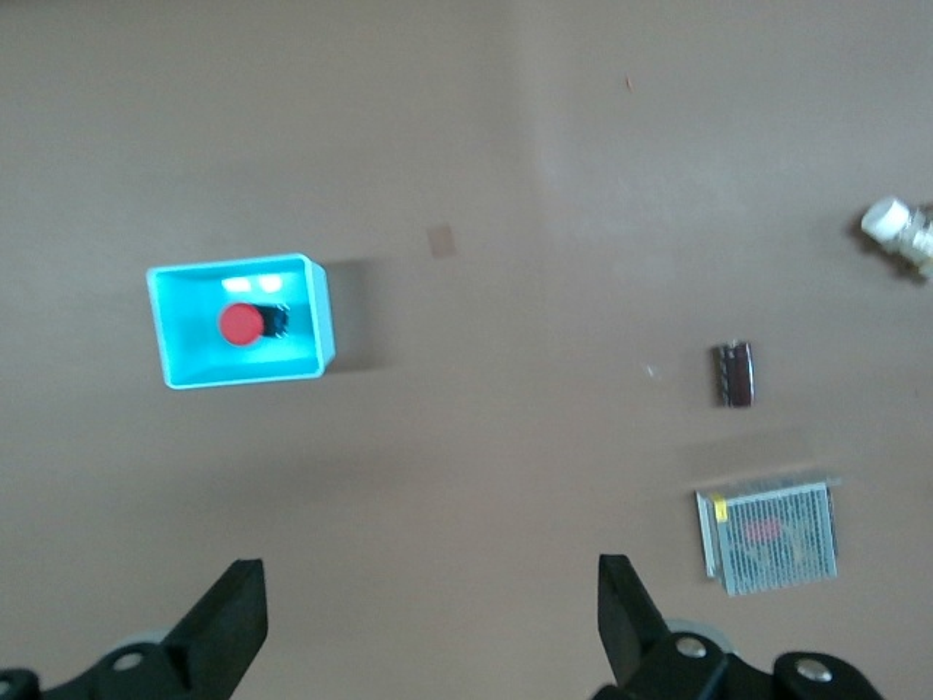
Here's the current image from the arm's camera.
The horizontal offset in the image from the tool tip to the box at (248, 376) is 19.4 centimeters to the left.
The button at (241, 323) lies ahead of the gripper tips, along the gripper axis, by 33.0 centimeters.
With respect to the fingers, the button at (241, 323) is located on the left.
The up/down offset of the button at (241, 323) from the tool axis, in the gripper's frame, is 6.2 centimeters up.
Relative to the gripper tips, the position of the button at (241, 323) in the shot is higher.
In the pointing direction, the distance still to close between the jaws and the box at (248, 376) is 35.5 centimeters.
